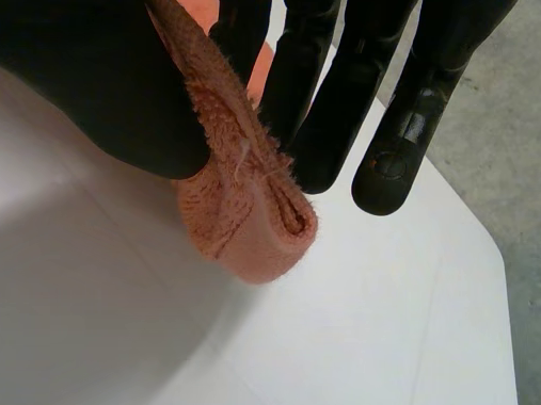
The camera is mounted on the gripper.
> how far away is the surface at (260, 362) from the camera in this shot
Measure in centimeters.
21cm
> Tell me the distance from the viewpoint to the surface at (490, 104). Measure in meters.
0.60m
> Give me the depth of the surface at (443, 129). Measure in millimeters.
635mm
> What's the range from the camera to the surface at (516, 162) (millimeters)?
611mm
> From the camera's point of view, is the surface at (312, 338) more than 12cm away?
Yes
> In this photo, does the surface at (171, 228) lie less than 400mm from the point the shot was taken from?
Yes
